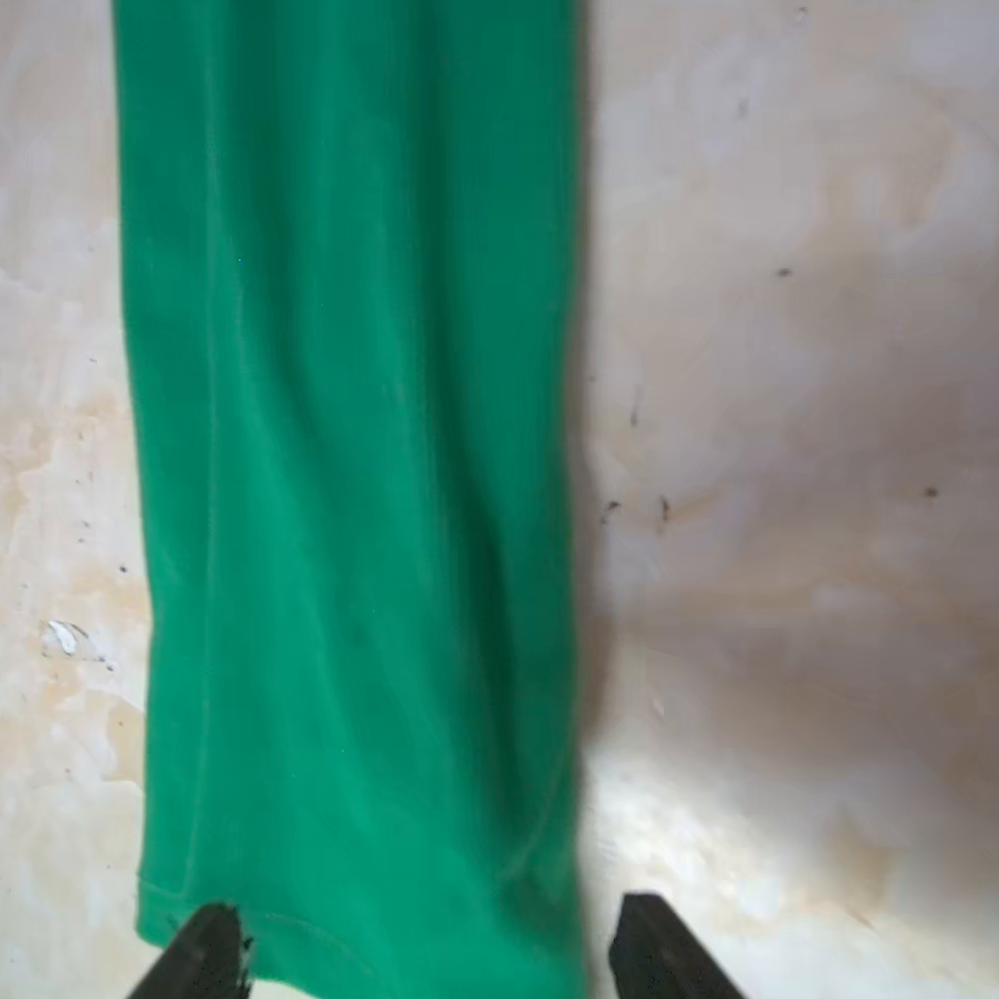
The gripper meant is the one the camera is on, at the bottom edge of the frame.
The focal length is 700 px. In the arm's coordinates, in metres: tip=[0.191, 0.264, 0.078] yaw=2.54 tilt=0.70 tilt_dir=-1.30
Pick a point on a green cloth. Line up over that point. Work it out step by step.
Green cloth: at (349, 197)
Going straight down, the gripper lands at: (581, 802)
Gap right in the picture: about -0.044 m
Gap up in the picture: about 0.122 m
Picture right, in the arm's axes = (cos(yaw), sin(yaw)) = (cos(2.54), sin(2.54)) = (-0.824, 0.566)
Picture up, in the arm's axes = (-sin(yaw), cos(yaw)) = (-0.566, -0.824)
Move = gap right * picture right + gap up * picture up = -0.044 * (-0.824, 0.566) + 0.122 * (-0.566, -0.824) = (-0.033, -0.125) m
New position = tip + move = (0.191, 0.264) + (-0.033, -0.125) = (0.158, 0.139) m
Length of the move = sqrt((-0.033)^2 + (-0.125)^2) = 0.129 m
Lined up before the move (within 0.02 m)? 0.129 >= 0.02, so no
